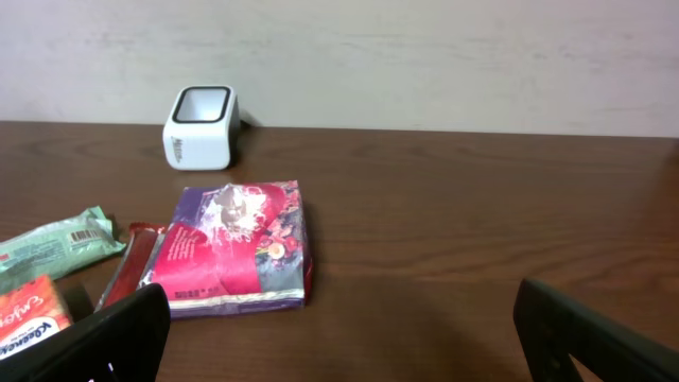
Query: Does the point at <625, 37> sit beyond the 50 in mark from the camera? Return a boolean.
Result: False
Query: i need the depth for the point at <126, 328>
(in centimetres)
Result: 7.5 cm or so.
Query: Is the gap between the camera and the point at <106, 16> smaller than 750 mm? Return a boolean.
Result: True
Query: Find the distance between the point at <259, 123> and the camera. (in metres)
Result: 0.614 m or so.
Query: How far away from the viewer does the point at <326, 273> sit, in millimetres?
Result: Roughly 321 mm.
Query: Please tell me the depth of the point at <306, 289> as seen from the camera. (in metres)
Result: About 0.278 m.
